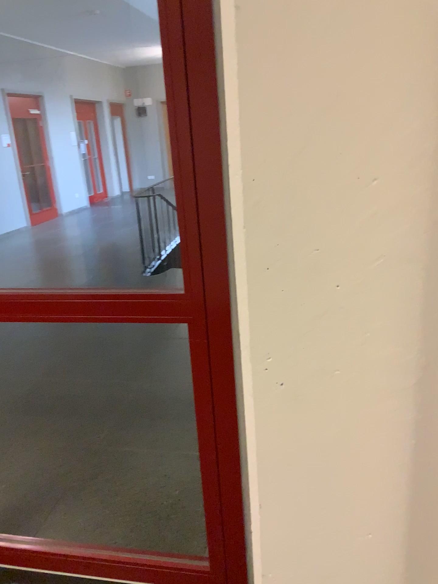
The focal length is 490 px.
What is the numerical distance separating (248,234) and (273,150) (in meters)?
0.11

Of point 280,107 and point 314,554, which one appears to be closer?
point 280,107

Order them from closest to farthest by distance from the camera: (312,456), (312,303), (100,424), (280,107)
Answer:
1. (280,107)
2. (312,303)
3. (312,456)
4. (100,424)

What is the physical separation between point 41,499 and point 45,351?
5.47ft

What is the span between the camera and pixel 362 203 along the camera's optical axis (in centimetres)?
60

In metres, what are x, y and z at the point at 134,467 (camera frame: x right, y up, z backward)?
(-0.40, -0.88, -2.34)

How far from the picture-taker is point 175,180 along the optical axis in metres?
1.30

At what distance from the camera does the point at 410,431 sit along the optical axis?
69cm

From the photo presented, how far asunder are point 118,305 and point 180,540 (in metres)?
1.07

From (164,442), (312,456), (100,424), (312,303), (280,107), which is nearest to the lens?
(280,107)

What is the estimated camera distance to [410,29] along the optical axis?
1.76 ft

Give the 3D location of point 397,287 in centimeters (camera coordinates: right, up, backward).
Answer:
(23, 0, -62)

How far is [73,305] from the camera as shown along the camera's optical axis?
1.43 m

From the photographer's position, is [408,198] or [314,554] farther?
[314,554]

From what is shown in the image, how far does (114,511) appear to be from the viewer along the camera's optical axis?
2.08m

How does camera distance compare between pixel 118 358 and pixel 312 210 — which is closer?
pixel 312 210

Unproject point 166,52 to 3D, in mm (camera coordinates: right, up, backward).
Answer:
(-124, 560, -1166)

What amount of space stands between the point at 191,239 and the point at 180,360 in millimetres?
2272

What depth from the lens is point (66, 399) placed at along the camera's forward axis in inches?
118

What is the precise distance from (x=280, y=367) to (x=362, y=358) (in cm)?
11

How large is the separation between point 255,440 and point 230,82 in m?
0.51

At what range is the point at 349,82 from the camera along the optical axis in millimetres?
559

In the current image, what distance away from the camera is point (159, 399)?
2957 mm
